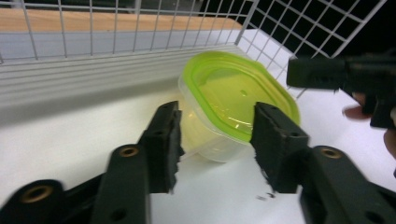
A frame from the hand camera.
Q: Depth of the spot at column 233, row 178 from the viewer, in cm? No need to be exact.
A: 20 cm
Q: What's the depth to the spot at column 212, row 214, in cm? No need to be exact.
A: 17 cm
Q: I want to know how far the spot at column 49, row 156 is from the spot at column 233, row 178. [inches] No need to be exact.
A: 6 in
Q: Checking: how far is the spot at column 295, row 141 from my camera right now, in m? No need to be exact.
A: 0.08 m
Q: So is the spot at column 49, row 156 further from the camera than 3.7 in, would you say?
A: yes
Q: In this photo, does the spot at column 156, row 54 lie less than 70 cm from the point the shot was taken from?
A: yes
